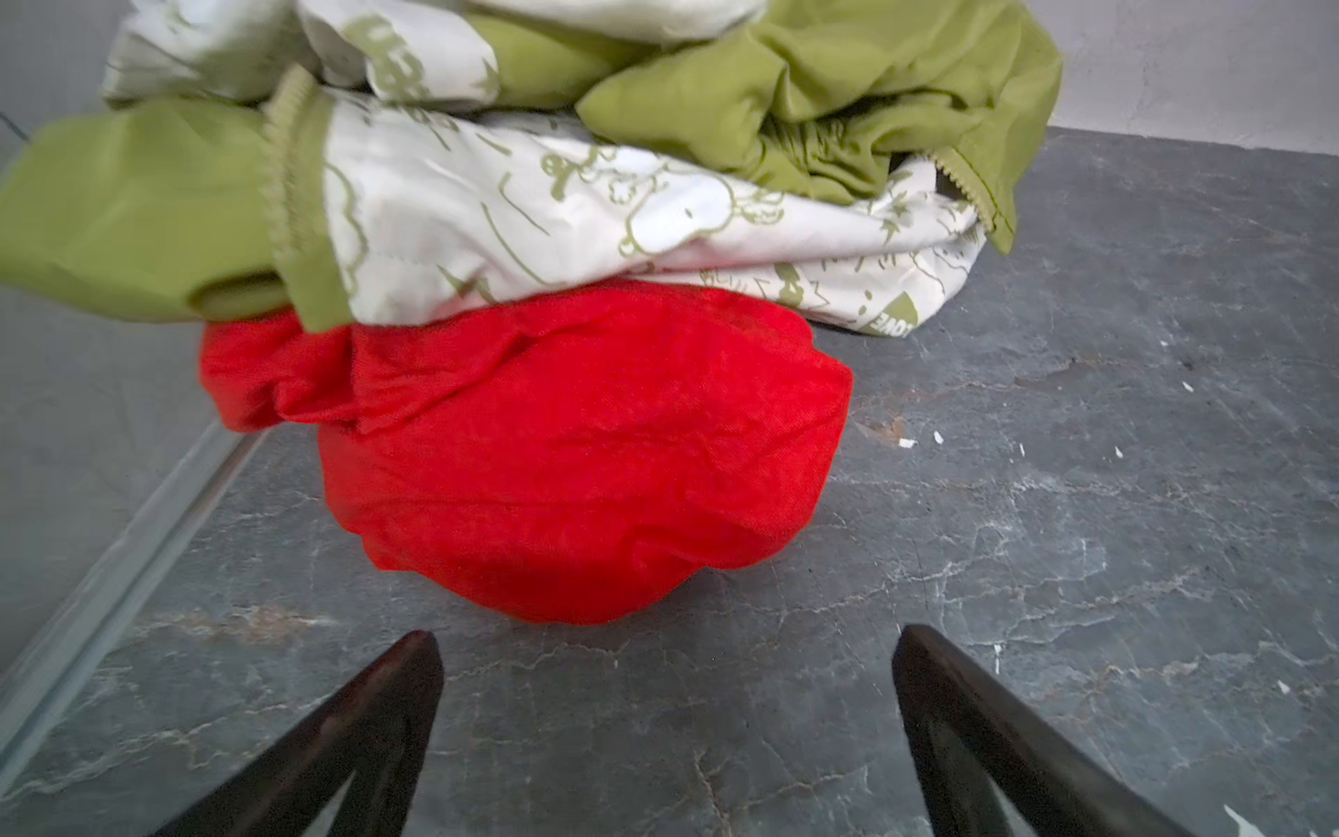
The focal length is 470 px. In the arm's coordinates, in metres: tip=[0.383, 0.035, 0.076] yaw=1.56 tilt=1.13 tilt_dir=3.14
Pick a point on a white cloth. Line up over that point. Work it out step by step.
White cloth: at (471, 216)
Spot straight below the gripper: (669, 710)
Error right in the picture ≈ -0.041 m
Error up in the picture ≈ 0.074 m
Picture right, in the arm's axes = (cos(yaw), sin(yaw)) = (cos(1.56), sin(1.56)) = (0.011, 1.000)
Picture up, in the arm's axes = (-sin(yaw), cos(yaw)) = (-1.000, 0.011)
Move = error right * picture right + error up * picture up = -0.041 * (0.011, 1.000) + 0.074 * (-1.000, 0.011) = (-0.074, -0.040) m
Target = tip + move = (0.383, 0.035) + (-0.074, -0.040) = (0.309, -0.005) m
Distance to move = sqrt((-0.074)^2 + (-0.040)^2) = 0.084 m
Lined up before the move (within 0.02 m)? 0.084 >= 0.02, so no
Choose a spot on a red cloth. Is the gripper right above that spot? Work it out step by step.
Red cloth: at (579, 446)
Spot straight below the gripper: (669, 710)
Error right in the picture ≈ -0.023 m
Error up in the picture ≈ 0.049 m
Picture right, in the arm's axes = (cos(yaw), sin(yaw)) = (cos(1.56), sin(1.56)) = (0.011, 1.000)
Picture up, in the arm's axes = (-sin(yaw), cos(yaw)) = (-1.000, 0.011)
Move = error right * picture right + error up * picture up = -0.023 * (0.011, 1.000) + 0.049 * (-1.000, 0.011) = (-0.049, -0.022) m
Target = tip + move = (0.383, 0.035) + (-0.049, -0.022) = (0.334, 0.013) m
Distance to move = sqrt((-0.049)^2 + (-0.022)^2) = 0.054 m
Lined up (within 0.02 m)? 0.054 >= 0.02, so no
